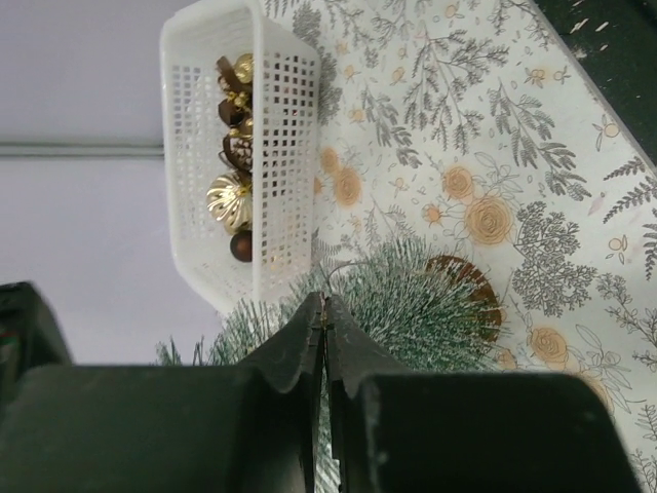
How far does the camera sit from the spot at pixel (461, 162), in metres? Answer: Roughly 0.337 metres.
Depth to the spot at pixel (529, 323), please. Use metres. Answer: Roughly 0.312 metres.
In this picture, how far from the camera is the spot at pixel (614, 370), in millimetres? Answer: Roughly 271 millimetres.
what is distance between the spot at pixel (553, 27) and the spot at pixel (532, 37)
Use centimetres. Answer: Roughly 1.4 centimetres.
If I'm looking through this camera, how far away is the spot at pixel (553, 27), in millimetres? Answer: Roughly 270 millimetres.
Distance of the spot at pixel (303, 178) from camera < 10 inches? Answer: No.
